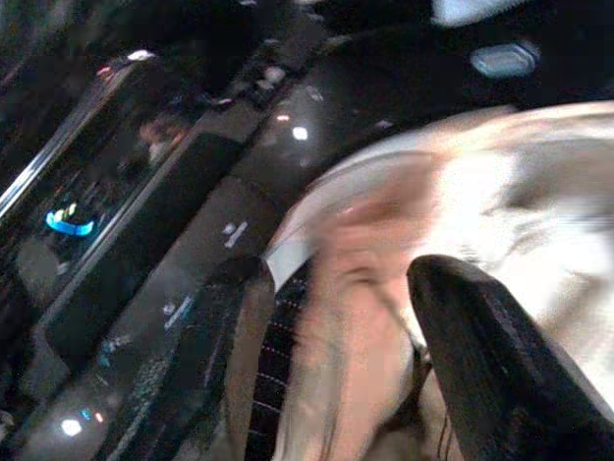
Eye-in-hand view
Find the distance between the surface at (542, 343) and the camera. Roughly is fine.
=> The surface at (542, 343) sits about 6 cm away.
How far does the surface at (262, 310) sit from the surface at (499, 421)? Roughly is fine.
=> 5 cm or so.
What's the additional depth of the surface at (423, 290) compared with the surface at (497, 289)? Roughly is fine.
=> Depth difference is 2 cm.
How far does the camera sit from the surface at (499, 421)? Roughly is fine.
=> About 6 cm.
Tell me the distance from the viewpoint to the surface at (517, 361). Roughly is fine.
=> About 6 cm.
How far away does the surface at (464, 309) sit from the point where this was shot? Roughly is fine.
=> Somewhere near 7 cm.
